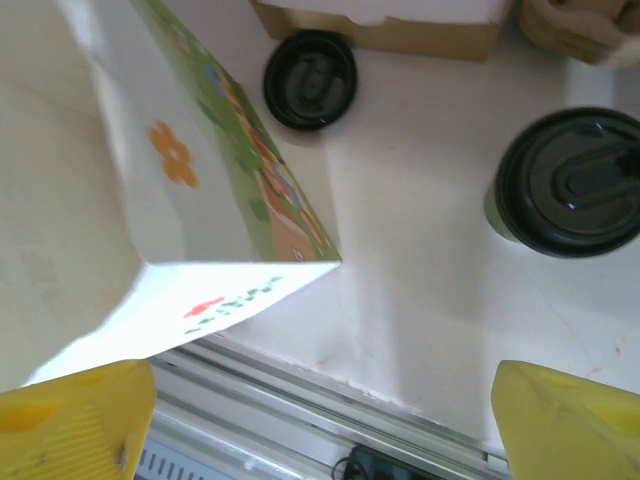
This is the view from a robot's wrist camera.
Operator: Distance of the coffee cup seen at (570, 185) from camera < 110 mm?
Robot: nope
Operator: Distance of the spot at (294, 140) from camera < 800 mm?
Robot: yep
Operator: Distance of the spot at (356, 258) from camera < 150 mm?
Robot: nope
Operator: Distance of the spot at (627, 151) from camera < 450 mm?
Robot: yep
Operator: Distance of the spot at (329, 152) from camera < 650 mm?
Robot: yep
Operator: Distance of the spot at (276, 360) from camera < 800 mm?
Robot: yep
